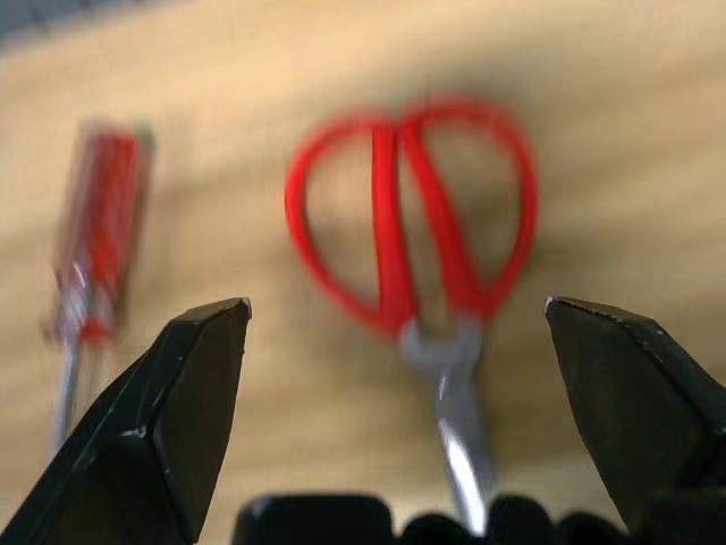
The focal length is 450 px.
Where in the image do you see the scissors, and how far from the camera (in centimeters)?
[414,227], 15.6 centimeters

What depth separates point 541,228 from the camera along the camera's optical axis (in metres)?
0.15

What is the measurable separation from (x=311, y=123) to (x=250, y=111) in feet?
0.09

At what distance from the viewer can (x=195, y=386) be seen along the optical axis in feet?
0.23

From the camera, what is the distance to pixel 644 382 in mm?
70

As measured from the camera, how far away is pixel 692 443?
61 millimetres

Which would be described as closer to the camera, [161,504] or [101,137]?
[161,504]

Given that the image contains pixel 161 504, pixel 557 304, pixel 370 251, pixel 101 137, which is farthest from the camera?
pixel 101 137

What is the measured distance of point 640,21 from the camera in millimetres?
160

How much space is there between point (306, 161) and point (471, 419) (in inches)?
4.24

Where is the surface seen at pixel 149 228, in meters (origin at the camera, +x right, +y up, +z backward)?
(-0.085, 0.018, -0.176)

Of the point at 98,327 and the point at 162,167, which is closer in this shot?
the point at 98,327

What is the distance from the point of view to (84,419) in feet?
0.20

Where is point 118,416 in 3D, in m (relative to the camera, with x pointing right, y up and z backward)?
(-0.034, -0.020, -0.062)

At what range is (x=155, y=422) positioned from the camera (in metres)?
0.06

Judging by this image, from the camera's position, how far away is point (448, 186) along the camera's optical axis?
0.16 meters

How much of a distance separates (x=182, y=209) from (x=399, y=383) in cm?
10.9

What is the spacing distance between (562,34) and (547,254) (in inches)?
3.46
